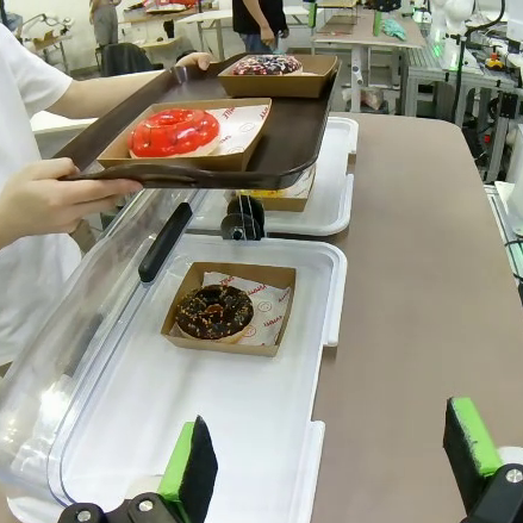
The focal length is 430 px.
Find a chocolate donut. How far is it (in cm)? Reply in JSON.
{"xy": [213, 312], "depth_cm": 51.1}
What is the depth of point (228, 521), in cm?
35.4
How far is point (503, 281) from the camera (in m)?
0.571
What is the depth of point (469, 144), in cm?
245.3
